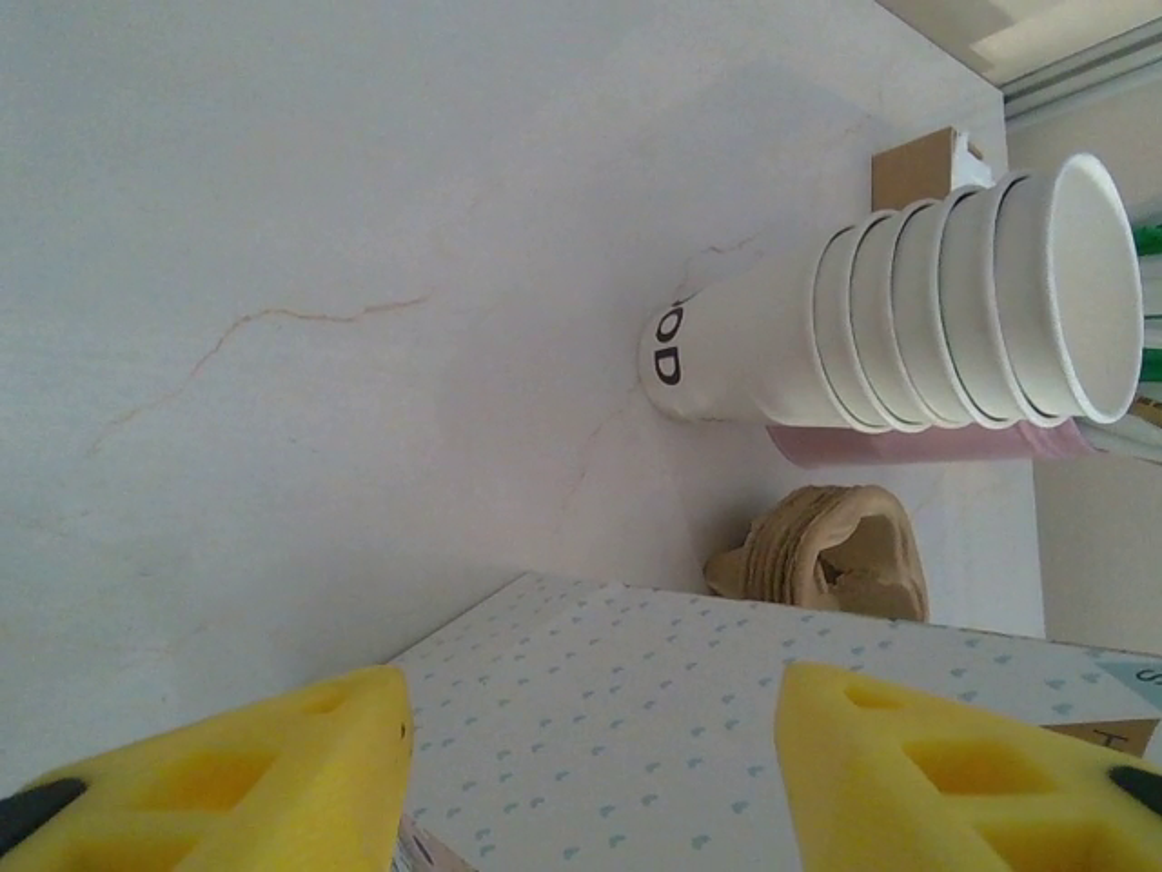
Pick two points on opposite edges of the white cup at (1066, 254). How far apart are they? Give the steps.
Actual size ~ 7.7 cm
Opposite edges: (1060, 167), (1078, 415)
Size in pixels = sqrt((1078 - 1060)**2 + (415 - 167)**2) = 249 px
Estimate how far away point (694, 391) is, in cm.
33.7
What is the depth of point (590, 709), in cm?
18.7
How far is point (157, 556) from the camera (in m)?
0.224
